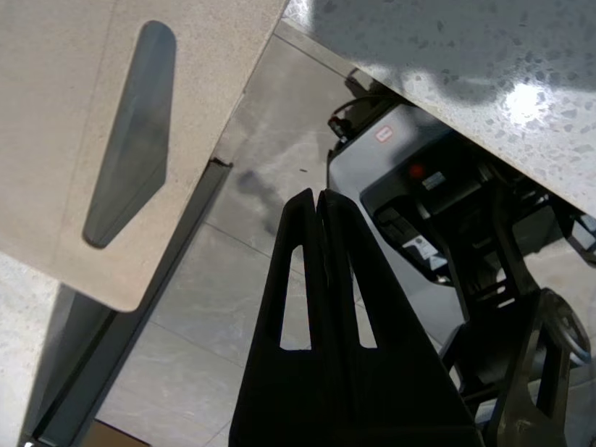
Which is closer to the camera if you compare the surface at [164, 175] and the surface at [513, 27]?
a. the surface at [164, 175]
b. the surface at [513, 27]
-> b
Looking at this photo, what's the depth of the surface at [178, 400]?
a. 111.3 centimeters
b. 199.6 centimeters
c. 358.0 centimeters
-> b
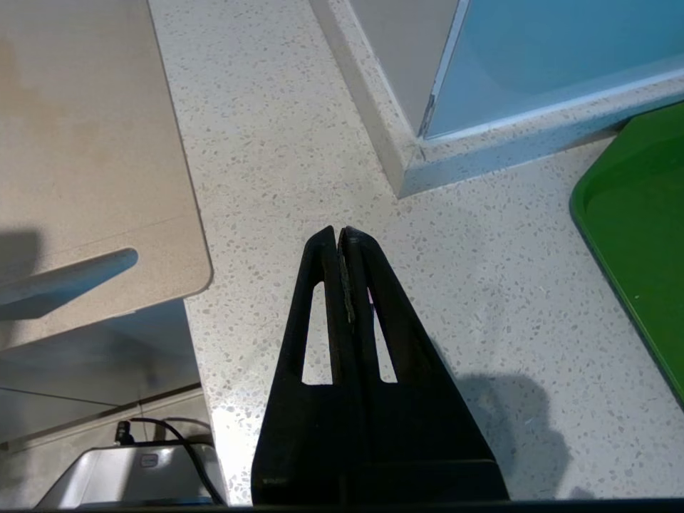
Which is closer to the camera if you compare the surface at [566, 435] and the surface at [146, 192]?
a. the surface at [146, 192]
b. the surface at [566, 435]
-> b
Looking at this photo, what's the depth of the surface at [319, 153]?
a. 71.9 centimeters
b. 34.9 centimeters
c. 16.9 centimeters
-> b
